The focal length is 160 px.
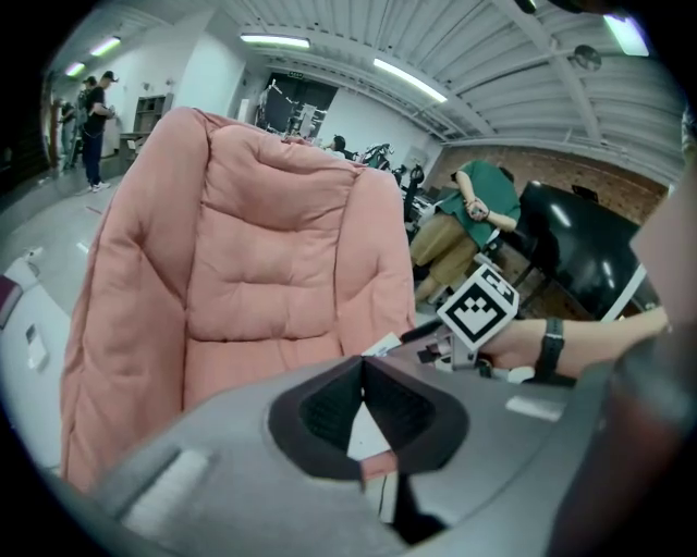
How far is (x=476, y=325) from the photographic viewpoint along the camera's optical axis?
152mm

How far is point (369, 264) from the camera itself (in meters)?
0.398

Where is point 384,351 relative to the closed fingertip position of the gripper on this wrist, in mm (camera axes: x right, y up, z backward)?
(45, -77, -156)

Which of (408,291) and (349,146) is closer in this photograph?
(408,291)

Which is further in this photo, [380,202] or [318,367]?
[380,202]

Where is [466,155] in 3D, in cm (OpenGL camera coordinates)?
(227.0, 246.5, -248.2)

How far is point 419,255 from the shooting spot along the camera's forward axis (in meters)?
1.070

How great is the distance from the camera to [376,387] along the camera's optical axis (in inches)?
3.59

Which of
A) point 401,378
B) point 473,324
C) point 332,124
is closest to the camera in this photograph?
point 401,378

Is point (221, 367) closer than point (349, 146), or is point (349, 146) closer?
point (221, 367)

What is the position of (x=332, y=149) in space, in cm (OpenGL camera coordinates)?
(-31.7, 187.2, -205.5)

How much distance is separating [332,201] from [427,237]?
0.803m

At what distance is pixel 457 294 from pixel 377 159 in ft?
5.157

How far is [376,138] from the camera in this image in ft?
10.316

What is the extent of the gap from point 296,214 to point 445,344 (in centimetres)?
38.9

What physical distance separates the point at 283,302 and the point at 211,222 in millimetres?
241

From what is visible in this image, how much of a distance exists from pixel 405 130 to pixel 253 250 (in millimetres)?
4613

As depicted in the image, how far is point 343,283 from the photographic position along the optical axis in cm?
42.2

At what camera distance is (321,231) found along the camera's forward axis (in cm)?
40.7

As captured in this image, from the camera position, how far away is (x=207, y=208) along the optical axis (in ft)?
0.855

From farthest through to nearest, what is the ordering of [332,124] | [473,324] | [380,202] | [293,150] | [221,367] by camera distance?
[332,124] > [380,202] > [293,150] > [221,367] > [473,324]

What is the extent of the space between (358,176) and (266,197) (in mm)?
258

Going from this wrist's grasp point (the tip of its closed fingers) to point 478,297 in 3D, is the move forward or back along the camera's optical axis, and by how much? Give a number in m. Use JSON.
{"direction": "forward", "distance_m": 0.043}

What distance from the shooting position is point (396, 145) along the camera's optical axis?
326.0 cm

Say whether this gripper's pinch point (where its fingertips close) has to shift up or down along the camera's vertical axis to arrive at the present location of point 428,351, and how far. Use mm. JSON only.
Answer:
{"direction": "down", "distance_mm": 55}

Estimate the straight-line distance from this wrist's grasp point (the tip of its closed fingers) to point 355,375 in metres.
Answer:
0.019

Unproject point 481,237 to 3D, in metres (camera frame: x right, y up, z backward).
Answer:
(0.759, 0.232, -0.822)
